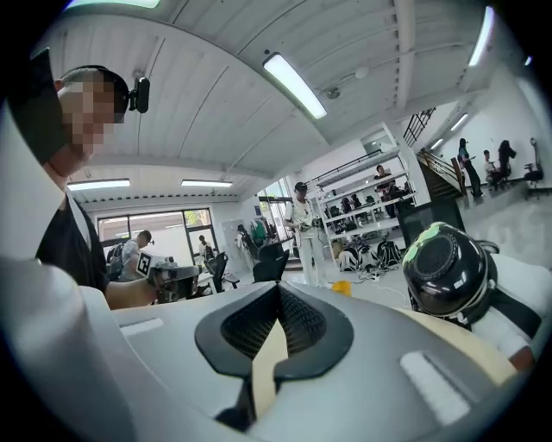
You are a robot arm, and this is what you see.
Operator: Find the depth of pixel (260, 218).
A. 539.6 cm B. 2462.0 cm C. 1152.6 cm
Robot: A. 539.6 cm
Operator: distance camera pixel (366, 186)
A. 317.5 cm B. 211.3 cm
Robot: B. 211.3 cm
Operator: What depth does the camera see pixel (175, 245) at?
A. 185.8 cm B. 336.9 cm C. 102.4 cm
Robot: B. 336.9 cm
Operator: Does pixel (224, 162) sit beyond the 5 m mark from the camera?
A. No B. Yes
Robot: A. No
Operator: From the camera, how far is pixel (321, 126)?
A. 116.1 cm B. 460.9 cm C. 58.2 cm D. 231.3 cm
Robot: D. 231.3 cm
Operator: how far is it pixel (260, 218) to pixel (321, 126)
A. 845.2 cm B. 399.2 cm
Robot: B. 399.2 cm
